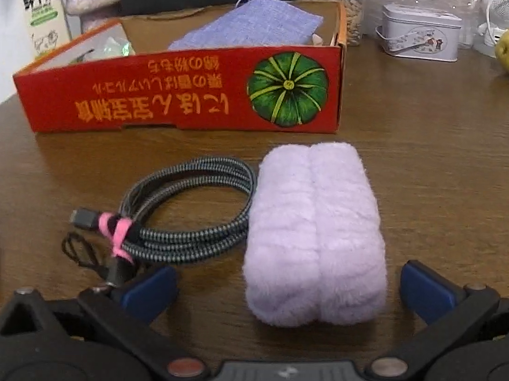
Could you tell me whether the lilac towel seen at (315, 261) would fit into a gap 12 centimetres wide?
yes
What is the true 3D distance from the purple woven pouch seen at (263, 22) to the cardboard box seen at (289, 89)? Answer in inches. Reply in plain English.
From the purple woven pouch seen at (263, 22) to the cardboard box seen at (289, 89) it is 4.3 inches.
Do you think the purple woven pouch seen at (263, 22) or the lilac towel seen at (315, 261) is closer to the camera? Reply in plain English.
When the purple woven pouch seen at (263, 22) and the lilac towel seen at (315, 261) are compared by distance to the camera, the closer is the lilac towel.
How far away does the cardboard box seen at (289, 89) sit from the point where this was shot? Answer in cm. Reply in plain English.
In camera coordinates, the cardboard box seen at (289, 89) has a depth of 24.2 centimetres.
